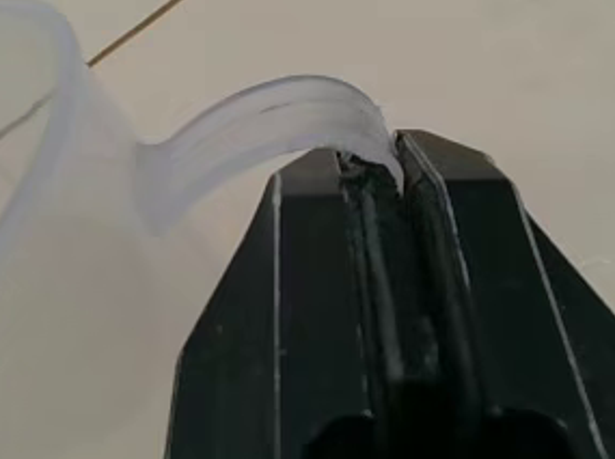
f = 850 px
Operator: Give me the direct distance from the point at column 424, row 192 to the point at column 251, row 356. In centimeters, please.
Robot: Around 2.3 centimeters
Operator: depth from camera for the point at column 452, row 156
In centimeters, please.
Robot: Around 8.0 centimeters
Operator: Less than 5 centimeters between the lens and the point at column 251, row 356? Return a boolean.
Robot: False
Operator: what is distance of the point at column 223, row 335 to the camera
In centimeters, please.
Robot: Around 6.5 centimeters
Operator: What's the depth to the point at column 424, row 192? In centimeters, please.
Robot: Around 7.5 centimeters
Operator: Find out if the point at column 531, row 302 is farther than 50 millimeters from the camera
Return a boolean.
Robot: True
